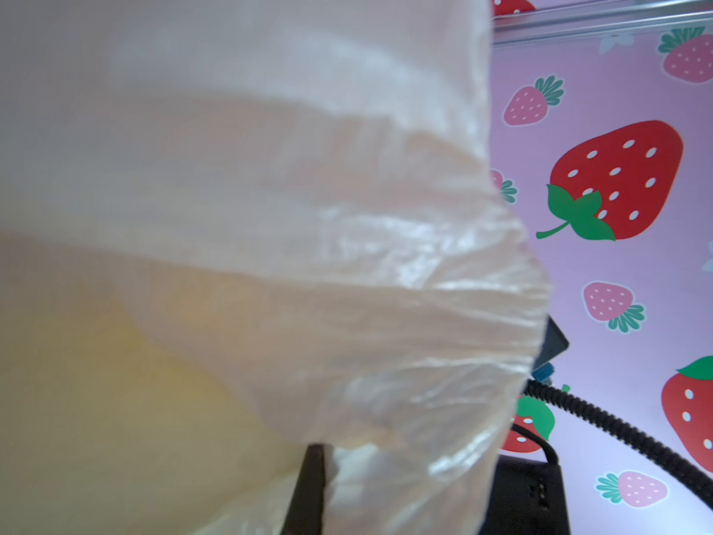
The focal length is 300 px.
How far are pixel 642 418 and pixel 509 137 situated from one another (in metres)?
0.526

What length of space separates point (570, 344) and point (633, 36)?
491 mm

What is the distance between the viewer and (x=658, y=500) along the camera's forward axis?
57.8 cm

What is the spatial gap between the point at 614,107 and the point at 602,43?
103 mm

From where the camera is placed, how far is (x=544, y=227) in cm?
60.3

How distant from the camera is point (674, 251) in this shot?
54.9cm

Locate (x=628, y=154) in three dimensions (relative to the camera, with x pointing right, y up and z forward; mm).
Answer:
(451, 175, 562)

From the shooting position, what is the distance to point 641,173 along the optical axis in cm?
55.9

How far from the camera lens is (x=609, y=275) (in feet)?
1.893

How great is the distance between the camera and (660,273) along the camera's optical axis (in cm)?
55.6

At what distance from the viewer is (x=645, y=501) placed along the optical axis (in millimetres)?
584

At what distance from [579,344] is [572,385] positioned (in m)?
0.075

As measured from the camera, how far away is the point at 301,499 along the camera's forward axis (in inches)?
2.45

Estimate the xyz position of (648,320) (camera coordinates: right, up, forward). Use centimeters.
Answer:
(49.4, -8.7, 56.3)

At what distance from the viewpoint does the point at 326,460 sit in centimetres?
7.3

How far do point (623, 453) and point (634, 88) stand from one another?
59.4 cm

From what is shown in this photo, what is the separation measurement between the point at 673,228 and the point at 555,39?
0.359 metres

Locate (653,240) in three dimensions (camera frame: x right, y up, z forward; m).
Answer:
(0.490, 0.040, 0.557)
